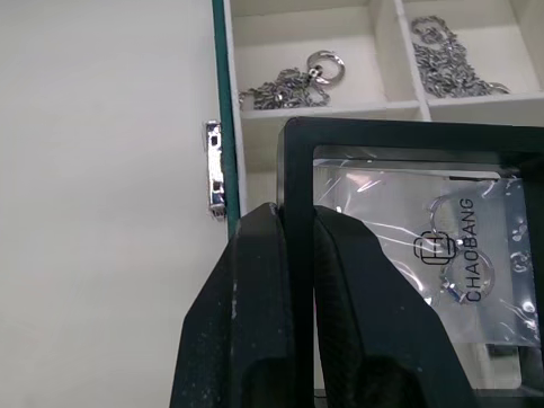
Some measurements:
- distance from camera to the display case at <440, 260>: 10.4 centimeters
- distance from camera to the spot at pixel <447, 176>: 11.0 centimeters
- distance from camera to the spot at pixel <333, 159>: 10.9 centimeters
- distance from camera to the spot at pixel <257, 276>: 7.0 centimeters
